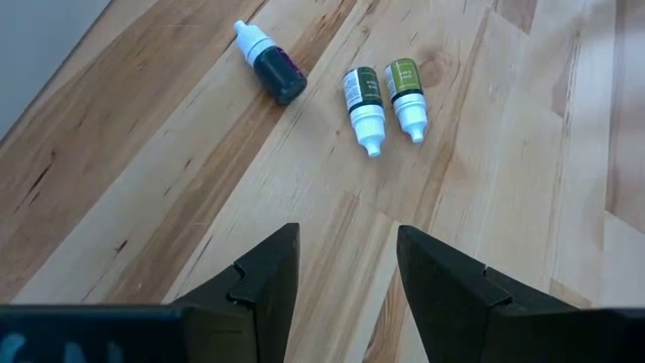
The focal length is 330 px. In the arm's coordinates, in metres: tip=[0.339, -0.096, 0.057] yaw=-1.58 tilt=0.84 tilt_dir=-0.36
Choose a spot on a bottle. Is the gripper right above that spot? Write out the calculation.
Bottle: pixel (283, 80)
Going straight down, the gripper lands at: (308, 267)
Error right in the picture: about -0.022 m
Error up in the picture: about 0.090 m
Picture right, in the arm's axes = (cos(yaw), sin(yaw)) = (cos(-1.58), sin(-1.58)) = (-0.009, -1.000)
Picture up, in the arm's axes = (-sin(yaw), cos(yaw)) = (1.000, -0.009)
Move = error right * picture right + error up * picture up = -0.022 * (-0.009, -1.000) + 0.090 * (1.000, -0.009) = (0.090, 0.021) m
New position = tip + move = (0.339, -0.096) + (0.090, 0.021) = (0.429, -0.075) m
Length of the move = sqrt(0.090^2 + 0.021^2) = 0.092 m
Lined up (within 0.02 m)? 0.092 >= 0.02, so no
